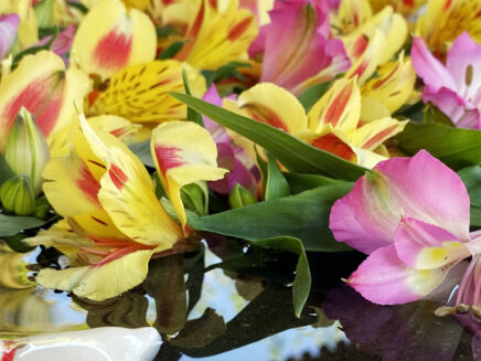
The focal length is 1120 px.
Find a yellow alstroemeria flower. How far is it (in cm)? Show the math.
Location: (120, 206)
Endpoints: (49, 286), (191, 123)
Size in pixels = sqrt((191 - 49)^2 + (286 - 123)^2) = 216 px
Physical size: about 5.6 cm
Distance from the camera = focal length * physical size / size in pixels = 1120 * 5.6 / 216 = 29.0 cm
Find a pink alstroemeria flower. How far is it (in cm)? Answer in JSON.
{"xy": [452, 252], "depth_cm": 28.1}
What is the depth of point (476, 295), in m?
0.28
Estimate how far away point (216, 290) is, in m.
0.31
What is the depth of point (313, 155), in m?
0.30
